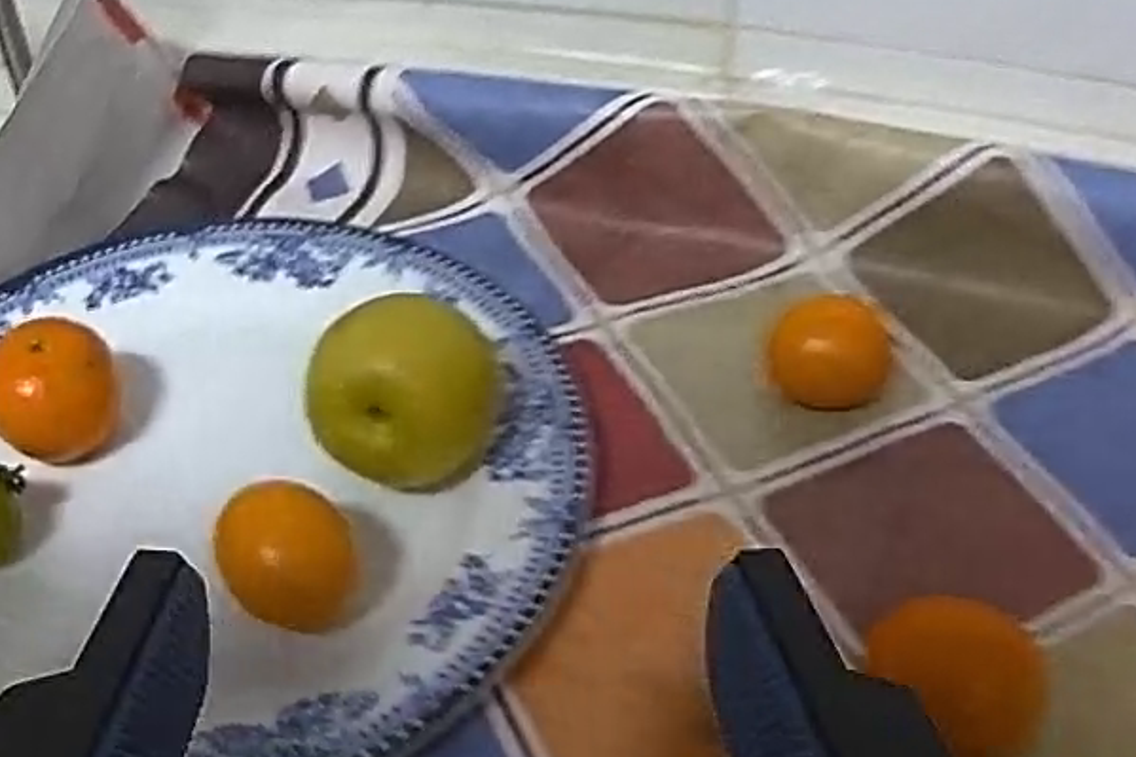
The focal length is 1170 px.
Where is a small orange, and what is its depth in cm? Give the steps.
Position in the image: (44, 389)
Endpoints: (49, 317), (49, 461)
Size in the image = 461 - 317 = 144 px
Physical size ≈ 4.0 cm
Depth = focal length · physical size / size in the image = 1170 · 4.0 / 144 = 32.5 cm
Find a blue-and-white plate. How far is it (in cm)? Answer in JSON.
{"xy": [213, 319], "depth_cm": 36.2}
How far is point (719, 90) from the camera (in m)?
0.370
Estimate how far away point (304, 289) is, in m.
0.365
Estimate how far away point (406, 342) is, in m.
0.284
